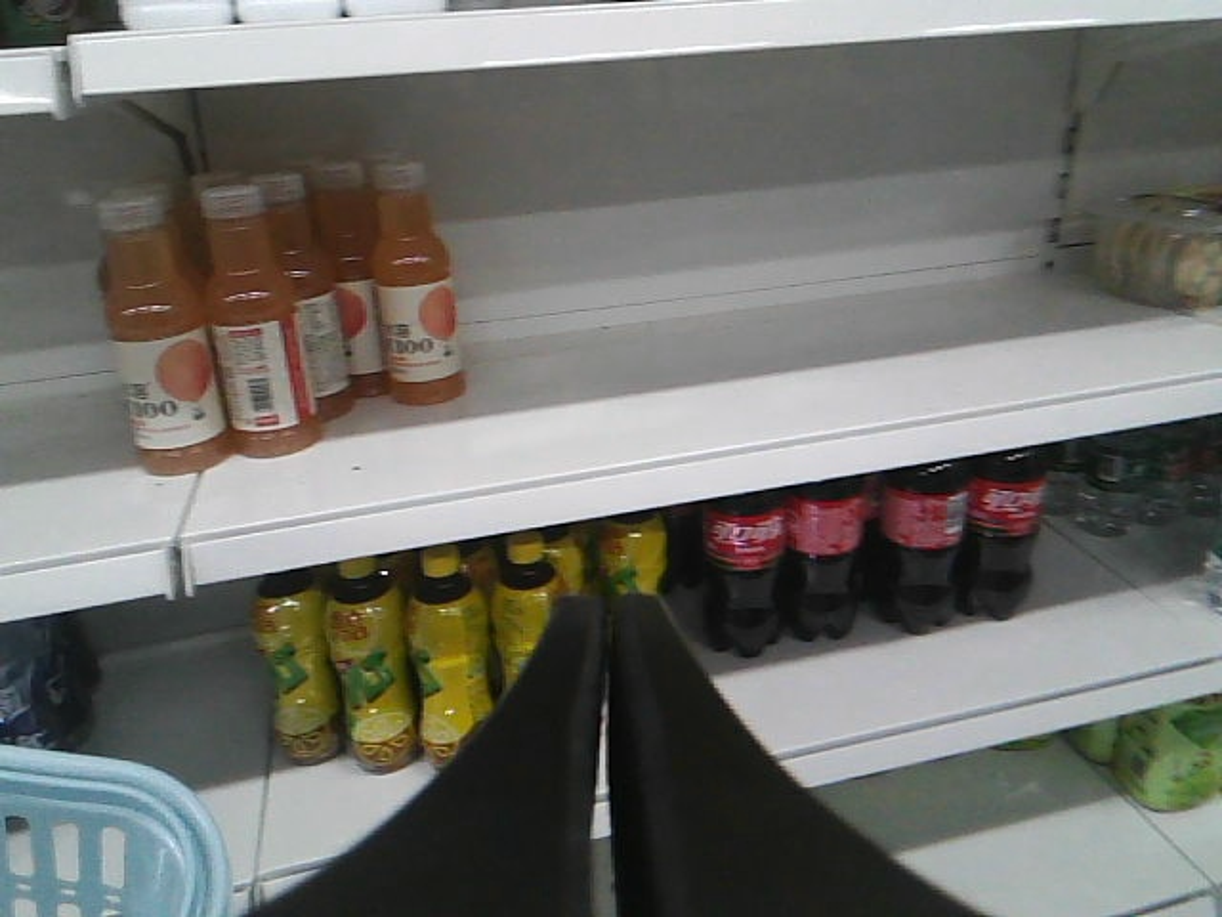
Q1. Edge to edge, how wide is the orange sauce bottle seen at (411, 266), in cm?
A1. 5.7

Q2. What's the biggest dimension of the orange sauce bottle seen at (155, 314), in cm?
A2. 19.8

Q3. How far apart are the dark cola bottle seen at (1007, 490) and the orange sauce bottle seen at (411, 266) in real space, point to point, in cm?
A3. 59.2

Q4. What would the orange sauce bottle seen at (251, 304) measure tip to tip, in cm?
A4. 19.7

